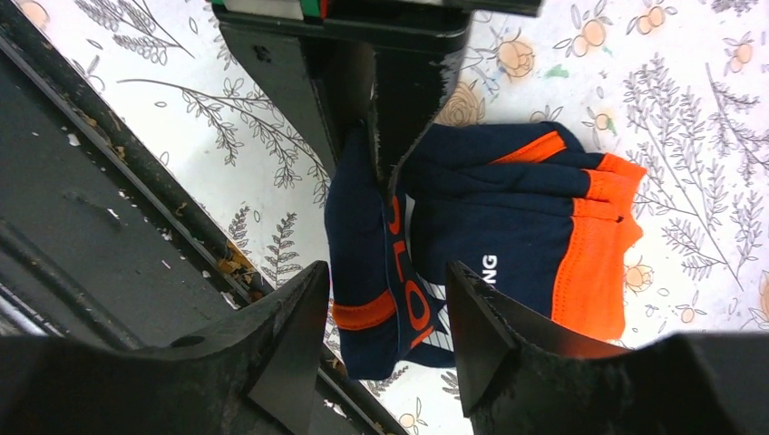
If the photo were mistakenly rotated 180 degrees and then flipped top-to-bottom, which side of centre would the black rail @ <108, 236> be on, left or right? Return JSON.
=> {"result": "right"}
Sweeping a vertical line from the image's left edge toward its right, would it reach the black rail @ <108, 236> before the underwear @ <490, 227>? Return JSON.
=> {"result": "yes"}
